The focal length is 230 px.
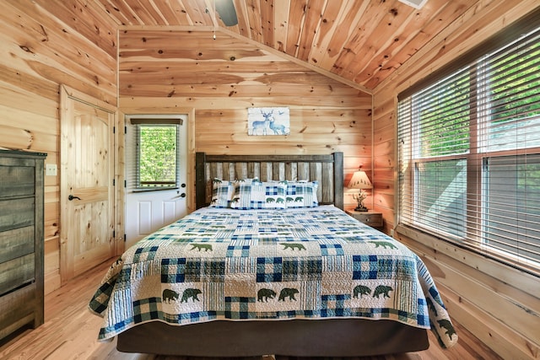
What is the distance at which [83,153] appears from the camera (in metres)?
2.76

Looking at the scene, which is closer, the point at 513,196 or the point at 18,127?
the point at 513,196

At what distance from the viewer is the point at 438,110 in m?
2.12

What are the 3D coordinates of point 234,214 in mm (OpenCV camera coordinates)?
(-364, 360, 2434)

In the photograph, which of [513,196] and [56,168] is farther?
[56,168]

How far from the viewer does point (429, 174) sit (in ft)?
7.47

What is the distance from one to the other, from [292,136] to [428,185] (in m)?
1.79

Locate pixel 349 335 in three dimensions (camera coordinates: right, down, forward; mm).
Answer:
(463, 901, 1358)

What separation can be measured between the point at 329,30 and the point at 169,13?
2.12 meters

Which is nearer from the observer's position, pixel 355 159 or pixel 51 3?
pixel 51 3

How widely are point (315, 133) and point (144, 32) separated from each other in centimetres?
285

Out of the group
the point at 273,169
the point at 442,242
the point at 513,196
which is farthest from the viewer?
the point at 273,169

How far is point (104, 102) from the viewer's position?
3057 mm

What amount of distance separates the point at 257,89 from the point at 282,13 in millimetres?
1038

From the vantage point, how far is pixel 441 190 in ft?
6.86

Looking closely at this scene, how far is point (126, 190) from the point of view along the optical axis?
3.38 m

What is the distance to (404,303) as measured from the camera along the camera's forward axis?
1.29 m

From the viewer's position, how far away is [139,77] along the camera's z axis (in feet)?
11.1

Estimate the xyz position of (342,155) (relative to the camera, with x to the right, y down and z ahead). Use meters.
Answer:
(1.03, -0.35, 3.35)

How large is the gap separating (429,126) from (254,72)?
233 cm

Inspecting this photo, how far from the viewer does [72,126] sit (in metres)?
2.58

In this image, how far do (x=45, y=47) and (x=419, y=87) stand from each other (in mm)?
3655

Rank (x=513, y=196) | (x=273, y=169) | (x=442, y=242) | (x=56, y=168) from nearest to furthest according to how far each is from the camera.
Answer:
(x=513, y=196) < (x=442, y=242) < (x=56, y=168) < (x=273, y=169)
